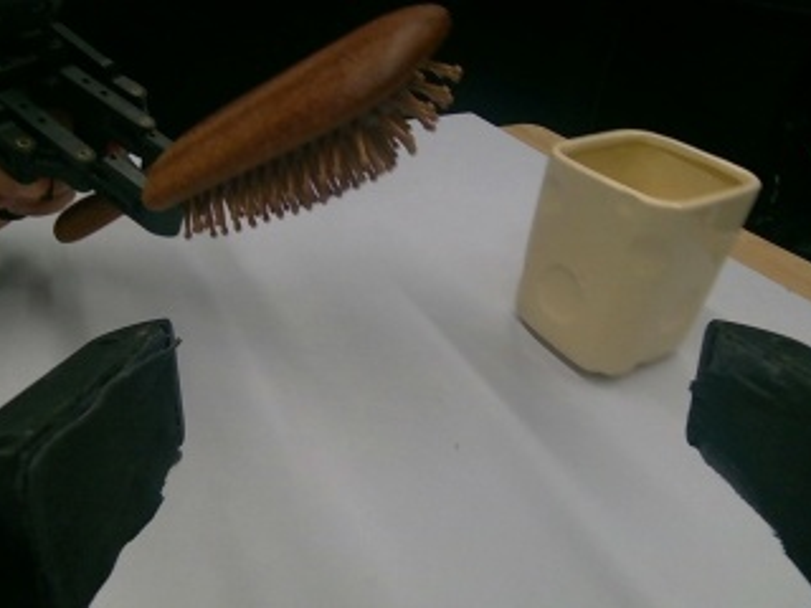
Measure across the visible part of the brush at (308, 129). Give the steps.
Physical size ~ 5.0 cm
Edge pixels: (278, 76), (343, 191)
Size in the image = sqrt((343 - 278)**2 + (191 - 76)**2) = 132 px
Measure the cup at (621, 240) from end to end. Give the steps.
Physical size ~ 13.3 cm
Edge pixels: (565, 355), (671, 138)
Size in the image = sqrt((671 - 565)**2 + (355 - 138)**2) = 242 px
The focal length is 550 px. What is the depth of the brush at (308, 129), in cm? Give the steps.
Depth = focal length * physical size / size in the image = 550 * 5.0 / 132 = 20.8 cm
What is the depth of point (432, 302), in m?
0.36
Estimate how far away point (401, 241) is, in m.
0.41
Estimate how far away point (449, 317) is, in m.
0.35
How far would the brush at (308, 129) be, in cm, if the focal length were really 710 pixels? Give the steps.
Depth = focal length * physical size / size in the image = 710 * 5.0 / 132 = 26.9 cm
